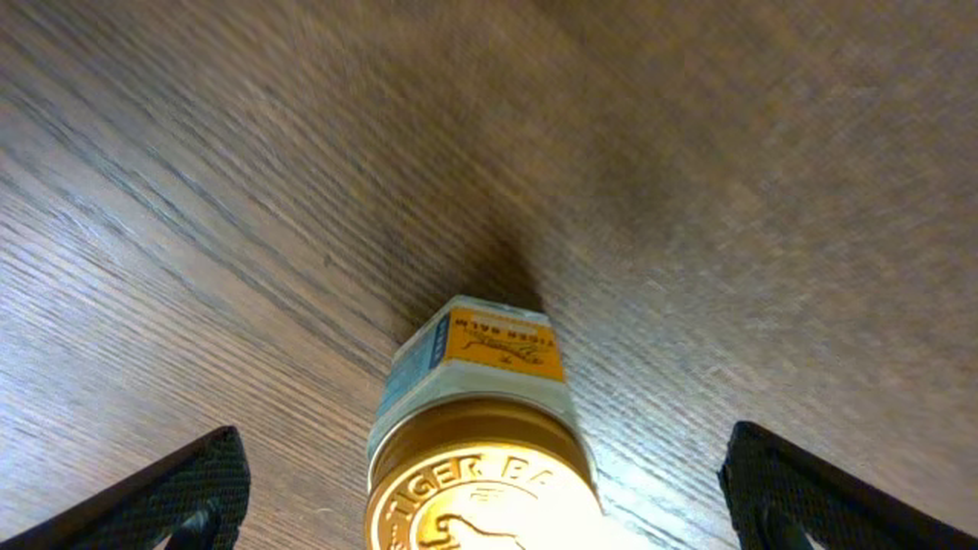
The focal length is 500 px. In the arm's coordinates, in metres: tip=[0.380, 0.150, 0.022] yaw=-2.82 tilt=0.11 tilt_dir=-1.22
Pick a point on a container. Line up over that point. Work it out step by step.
Container: at (480, 478)
Going straight down, the gripper lands at: (485, 451)
Error right in the image ≈ -0.001 m
Error up in the image ≈ 0.009 m (as if seen from straight overhead; perspective puts the point's pixel below the landing spot)
Image right, in the arm's axes = (cos(yaw), sin(yaw)) = (cos(-2.82), sin(-2.82)) = (-0.949, -0.316)
Image up, in the arm's axes = (-sin(yaw), cos(yaw)) = (0.316, -0.949)
Move = error right × image right + error up × image up = -0.001 × (-0.949, -0.316) + 0.009 × (0.316, -0.949) = (0.004, -0.008) m
Goal = tip + move = (0.380, 0.150) + (0.004, -0.008) = (0.384, 0.142) m
Length of the move = √(0.004² + (-0.008)²) = 0.009 m
Lined up to begin with (within 0.02 m)? 0.009 < 0.02, so yes
